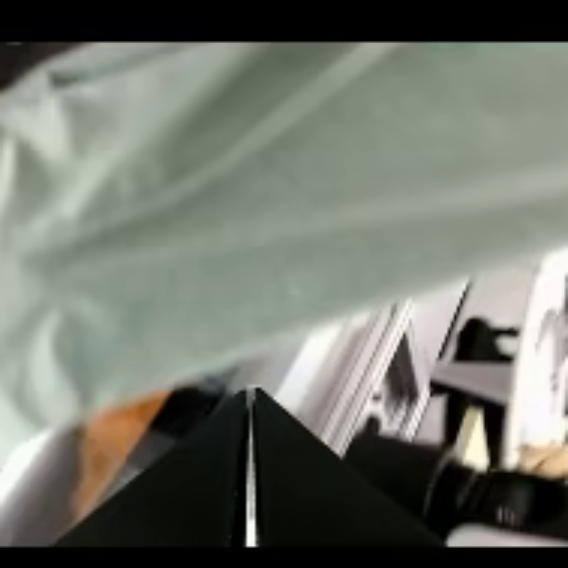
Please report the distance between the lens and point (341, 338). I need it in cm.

57 cm

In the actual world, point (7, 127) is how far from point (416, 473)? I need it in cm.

38 cm

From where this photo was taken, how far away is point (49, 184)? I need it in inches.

11 in

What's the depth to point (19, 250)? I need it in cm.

27 cm

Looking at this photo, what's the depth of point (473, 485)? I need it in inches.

21 in

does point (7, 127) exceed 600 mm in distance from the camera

no

